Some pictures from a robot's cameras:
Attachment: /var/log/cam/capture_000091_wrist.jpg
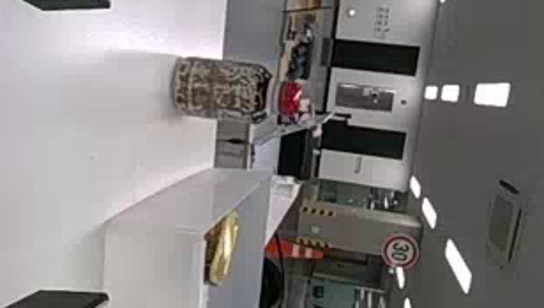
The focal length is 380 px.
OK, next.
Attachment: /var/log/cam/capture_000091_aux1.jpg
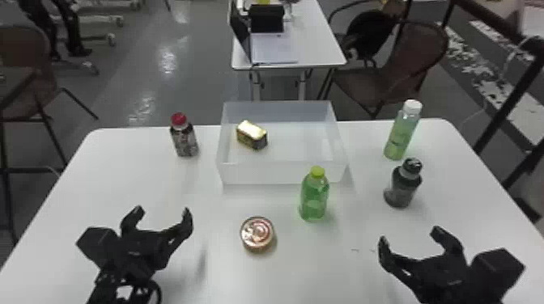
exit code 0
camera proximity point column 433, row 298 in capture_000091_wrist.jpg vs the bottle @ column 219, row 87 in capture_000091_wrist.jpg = the bottle @ column 219, row 87 in capture_000091_wrist.jpg
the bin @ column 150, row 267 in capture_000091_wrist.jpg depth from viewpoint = 0.32 m
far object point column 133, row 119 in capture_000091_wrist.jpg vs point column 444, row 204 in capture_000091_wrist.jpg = point column 444, row 204 in capture_000091_wrist.jpg
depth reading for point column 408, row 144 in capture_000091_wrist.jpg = 9.49 m
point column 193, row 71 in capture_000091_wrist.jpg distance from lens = 0.41 m
